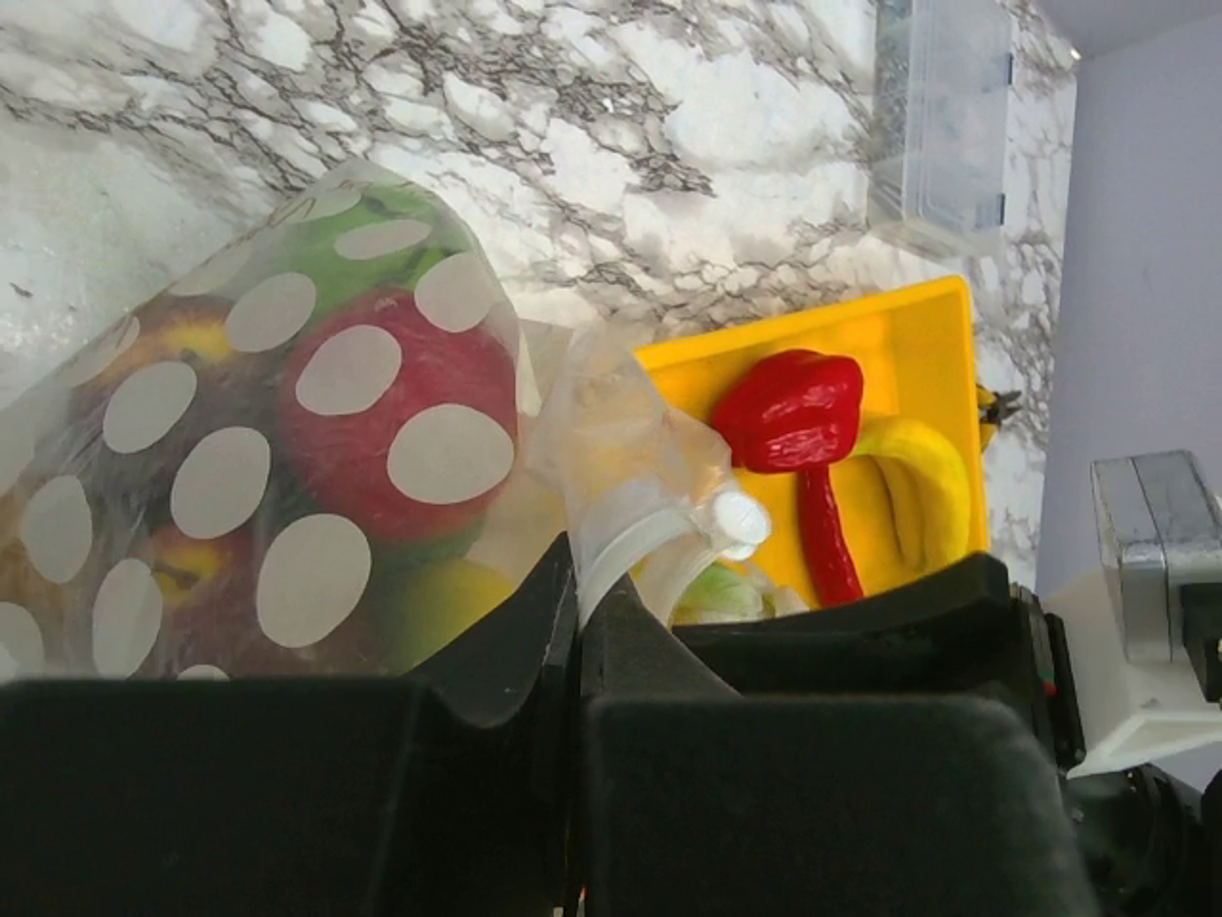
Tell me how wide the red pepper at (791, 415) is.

0.088 m

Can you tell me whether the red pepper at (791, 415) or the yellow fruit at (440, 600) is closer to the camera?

the yellow fruit

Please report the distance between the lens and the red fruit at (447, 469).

0.174 m

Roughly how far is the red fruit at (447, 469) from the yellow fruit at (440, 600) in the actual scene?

0.033 m

